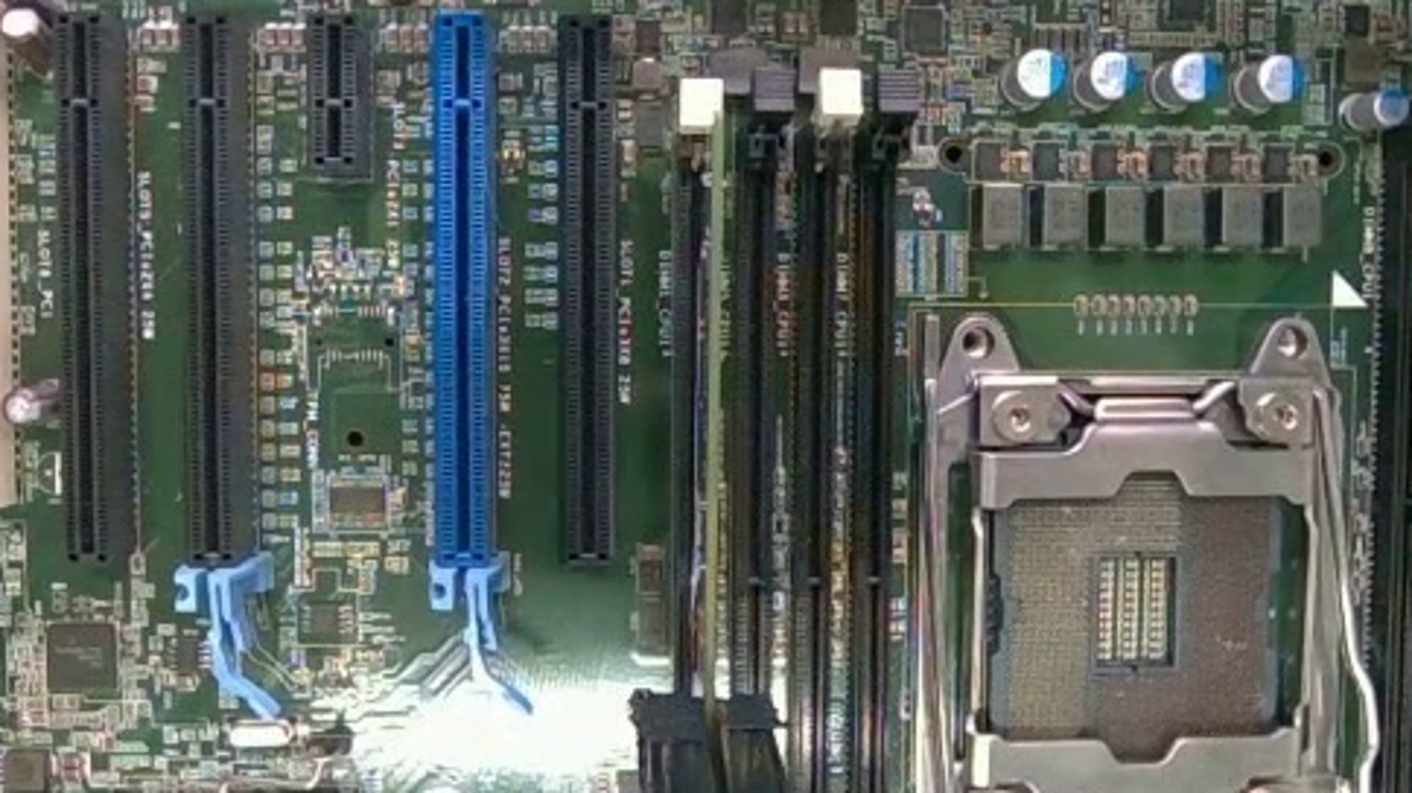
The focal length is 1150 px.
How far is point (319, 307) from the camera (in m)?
0.195
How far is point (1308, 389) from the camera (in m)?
0.198
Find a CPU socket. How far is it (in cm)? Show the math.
Pixel: (1145, 593)
Edge pixels: (911, 601), (1355, 605)
Size in the image = √((1355 − 911)² + (605 − 601)²) = 444 px
Actual size ≈ 7.9 cm
Depth = focal length × actual size ÷ size in the image = 1150 × 7.9 ÷ 444 = 20.5 cm
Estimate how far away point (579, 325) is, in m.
0.195
